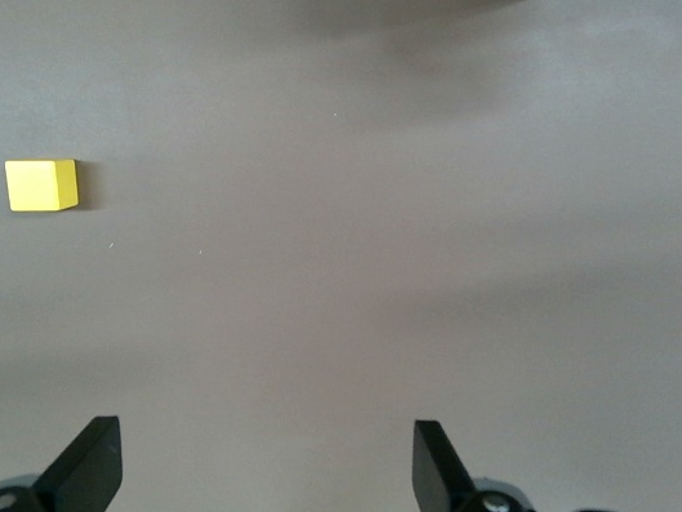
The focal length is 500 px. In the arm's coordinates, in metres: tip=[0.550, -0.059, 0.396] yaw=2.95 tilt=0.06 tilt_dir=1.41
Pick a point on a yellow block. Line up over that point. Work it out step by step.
Yellow block: at (41, 185)
Where the gripper would land: (290, 241)
Gap right in the picture ≈ -0.246 m
Gap up in the picture ≈ 0.069 m
Picture right, in the arm's axes = (cos(yaw), sin(yaw)) = (cos(2.95), sin(2.95)) = (-0.982, 0.190)
Picture up, in the arm's axes = (-sin(yaw), cos(yaw)) = (-0.190, -0.982)
Move = gap right × picture right + gap up × picture up = -0.246 × (-0.982, 0.190) + 0.069 × (-0.190, -0.982) = (0.228, -0.114) m
Goal = tip + move = (0.550, -0.059) + (0.228, -0.114) = (0.778, -0.173) m
Distance to move = √(0.228² + (-0.114)²) = 0.255 m
Lined up to begin with (within 0.02 m)? 0.255 ≥ 0.02, so no
